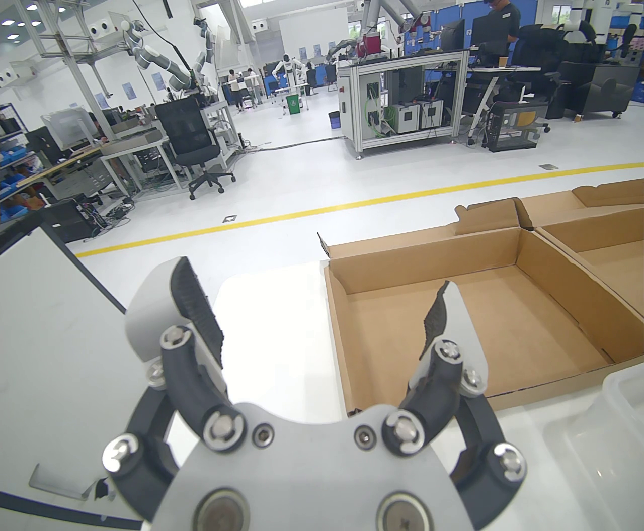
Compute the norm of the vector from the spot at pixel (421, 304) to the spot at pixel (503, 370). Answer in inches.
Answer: 5.0 inches
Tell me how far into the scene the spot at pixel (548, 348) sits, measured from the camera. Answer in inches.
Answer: 10.8 inches
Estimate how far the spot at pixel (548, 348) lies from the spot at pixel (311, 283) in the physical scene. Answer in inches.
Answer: 13.6 inches
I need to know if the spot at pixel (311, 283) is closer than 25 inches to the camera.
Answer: yes
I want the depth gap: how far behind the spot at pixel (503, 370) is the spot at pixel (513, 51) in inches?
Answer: 91.3 inches
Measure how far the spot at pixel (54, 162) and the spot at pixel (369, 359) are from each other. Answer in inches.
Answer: 167.9 inches
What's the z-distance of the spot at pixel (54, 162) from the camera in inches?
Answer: 105.7 inches
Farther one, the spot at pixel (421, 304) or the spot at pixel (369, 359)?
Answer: the spot at pixel (421, 304)
